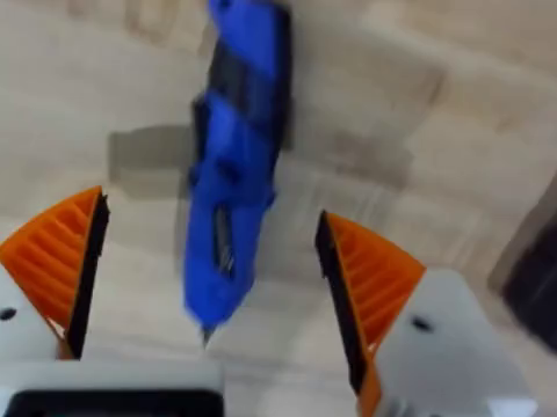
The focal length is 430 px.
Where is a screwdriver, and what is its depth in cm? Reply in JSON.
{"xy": [231, 174], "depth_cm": 24.6}
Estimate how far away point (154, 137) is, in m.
0.28
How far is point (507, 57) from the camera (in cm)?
26.3
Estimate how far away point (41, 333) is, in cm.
13.5
